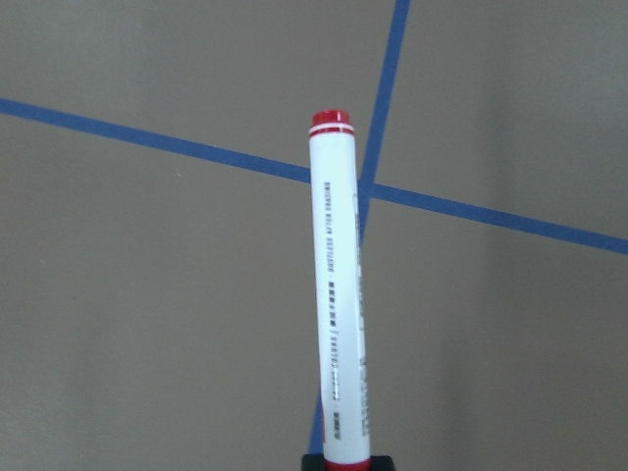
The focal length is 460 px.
Find the depth of the spot at pixel (520, 424).

11.6 in

Could you work out the distance between the spot at pixel (7, 150) and the spot at pixel (255, 122)?

6.7 in

Say how far the spot at pixel (520, 424) is from the spot at pixel (272, 121).

10.2 in

